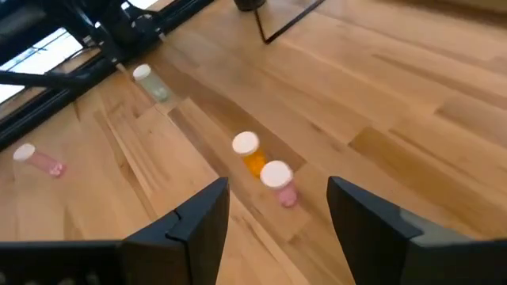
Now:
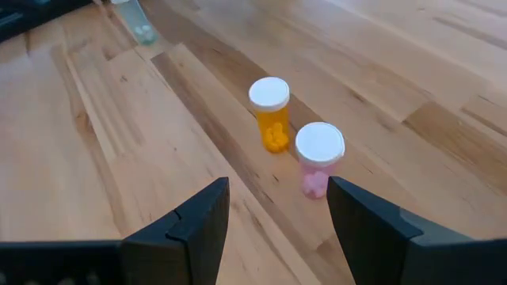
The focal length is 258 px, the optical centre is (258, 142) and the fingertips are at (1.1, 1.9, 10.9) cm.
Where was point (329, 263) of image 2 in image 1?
[297, 249]
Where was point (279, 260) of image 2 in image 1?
[266, 251]
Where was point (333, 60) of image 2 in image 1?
[298, 99]
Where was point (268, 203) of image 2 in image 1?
[257, 214]
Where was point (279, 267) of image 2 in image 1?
[267, 257]
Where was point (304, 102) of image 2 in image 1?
[277, 135]
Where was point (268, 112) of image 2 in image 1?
[246, 156]
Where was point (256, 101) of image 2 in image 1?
[236, 151]
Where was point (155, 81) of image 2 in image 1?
[172, 131]
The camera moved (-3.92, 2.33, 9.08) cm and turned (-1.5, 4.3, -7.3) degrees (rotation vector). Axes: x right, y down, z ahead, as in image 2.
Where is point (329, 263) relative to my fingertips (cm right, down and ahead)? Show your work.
Same point in image 1: (297, 249)
Lens distortion: small
With the camera's turn undone = (297, 249) rotated by (1.5, -4.3, 7.3) degrees = (264, 243)
Parallax in x = 264 − 329 = -65 px
Pixels from centre = 264 − 258 = 6 px
Depth = (focal length × move right − pixels from centre × move ahead) / parallax = (258 × (-3.92) − 6 × 9.08) / (-65) = (-1011.36 − 54.48) / (-65) = -1065.84 / (-65) = 16.4 cm
Right of the camera = (x − centre x) × depth / focal length = (329 − 258) × 16.4 / 258 = 4.5 cm
Down from the camera = (y − centre y) × depth / focal length = (263 − 142) × 16.4 / 258 = 7.7 cm
From the fingertips = (right, down, depth) − fingertips = (4.5, 7.7, 16.4) − (1.1, 1.9, 10.9) = (3.4, 5.8, 5.5) cm
Is that point where the fingertips would close? no
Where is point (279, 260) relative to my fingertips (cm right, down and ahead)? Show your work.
Same point in image 1: (266, 251)
Lens distortion: small
With the camera's turn undone = (266, 251) rotated by (1.5, -4.3, 7.3) degrees = (233, 242)
Parallax in x = 233 − 279 = -46 px
Pixels from centre = 233 − 258 = -25 px
Depth = (focal length × move right − pixels from centre × move ahead) / parallax = (258 × (-3.92) − (-25) × 9.08) / (-46) = (-1011.36 − (-227)) / (-46) = -784.36 / (-46) = 17.1 cm
Right of the camera = (x − centre x) × depth / focal length = (279 − 258) × 17.1 / 258 = 1.4 cm
Down from the camera = (y − centre y) × depth / focal length = (260 − 142) × 17.1 / 258 = 7.8 cm
From the fingertips = (right, down, depth) − fingertips = (1.4, 7.8, 17.1) − (1.1, 1.9, 10.9) = (0.3, 5.9, 6.2) cm
Is that point where the fingertips would close? no
